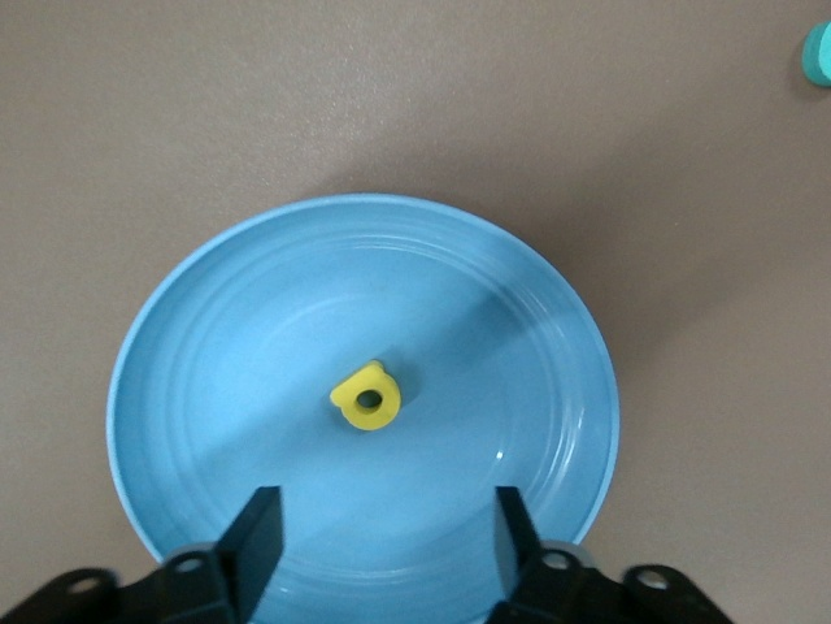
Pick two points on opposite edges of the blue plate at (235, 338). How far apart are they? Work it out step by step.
Physical size: about 19.1 cm
Edges: (107, 408), (618, 408)
Apparent size = 618 - 107 = 511 px
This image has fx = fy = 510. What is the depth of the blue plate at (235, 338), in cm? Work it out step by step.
Distance = focal length * physical size / apparent size = 510 * 19.1 / 511 = 19.1 cm
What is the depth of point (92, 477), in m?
0.22
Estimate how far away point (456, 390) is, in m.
0.21
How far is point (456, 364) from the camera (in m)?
0.21
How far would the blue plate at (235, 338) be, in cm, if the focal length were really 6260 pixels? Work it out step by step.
Distance = focal length * physical size / apparent size = 6260 * 19.1 / 511 = 234.0 cm
